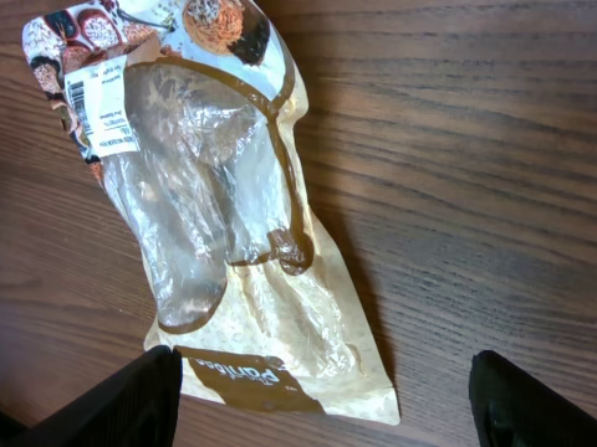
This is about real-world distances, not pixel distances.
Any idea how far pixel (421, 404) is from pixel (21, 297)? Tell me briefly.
31.8 cm
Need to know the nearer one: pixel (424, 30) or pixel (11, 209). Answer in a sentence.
It looks like pixel (424, 30) is nearer.
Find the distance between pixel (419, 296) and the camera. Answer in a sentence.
It's about 17.1 cm away.
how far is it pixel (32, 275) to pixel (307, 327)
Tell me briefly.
Around 24.6 cm, point to point.
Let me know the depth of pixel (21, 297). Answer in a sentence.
It's about 34.0 cm away.
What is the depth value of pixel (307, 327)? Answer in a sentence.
Its depth is about 17.9 cm.
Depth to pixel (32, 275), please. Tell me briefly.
31.9 cm or so.
